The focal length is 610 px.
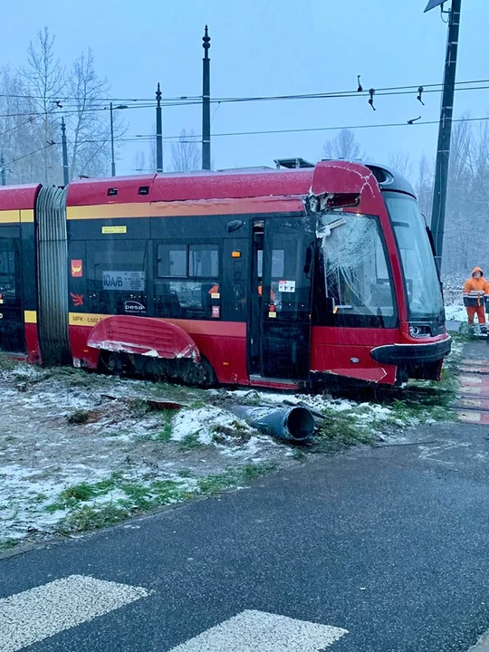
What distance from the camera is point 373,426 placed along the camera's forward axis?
7.36 metres

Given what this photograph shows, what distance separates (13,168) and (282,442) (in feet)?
173

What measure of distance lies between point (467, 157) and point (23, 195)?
6239cm

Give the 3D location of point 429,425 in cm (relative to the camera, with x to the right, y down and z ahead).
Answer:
(233, 125, 772)

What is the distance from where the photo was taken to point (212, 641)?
3.12 meters

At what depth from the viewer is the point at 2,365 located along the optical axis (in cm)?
1044

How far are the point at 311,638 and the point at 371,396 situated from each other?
5.94 meters

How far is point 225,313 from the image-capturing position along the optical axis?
9.04 meters

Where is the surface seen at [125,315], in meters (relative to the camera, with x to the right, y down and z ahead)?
(-1.92, -0.17, 9.86)

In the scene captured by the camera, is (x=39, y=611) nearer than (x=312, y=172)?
Yes

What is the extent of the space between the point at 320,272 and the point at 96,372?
179 inches

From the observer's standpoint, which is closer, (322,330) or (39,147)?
(322,330)

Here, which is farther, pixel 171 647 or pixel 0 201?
pixel 0 201

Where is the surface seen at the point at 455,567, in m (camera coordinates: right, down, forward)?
(1.38, 1.57, 3.99)

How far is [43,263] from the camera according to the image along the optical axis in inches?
422

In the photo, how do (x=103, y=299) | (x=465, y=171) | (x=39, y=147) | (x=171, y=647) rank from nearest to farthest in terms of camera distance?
(x=171, y=647) < (x=103, y=299) < (x=39, y=147) < (x=465, y=171)

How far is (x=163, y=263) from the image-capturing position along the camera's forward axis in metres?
9.55

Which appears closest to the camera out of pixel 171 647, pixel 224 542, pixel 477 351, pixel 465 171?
pixel 171 647

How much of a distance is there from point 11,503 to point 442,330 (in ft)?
20.3

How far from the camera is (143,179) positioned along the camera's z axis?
9680 millimetres

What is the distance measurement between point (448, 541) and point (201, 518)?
1833 millimetres

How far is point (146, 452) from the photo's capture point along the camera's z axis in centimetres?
638

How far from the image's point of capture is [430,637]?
10.4 ft
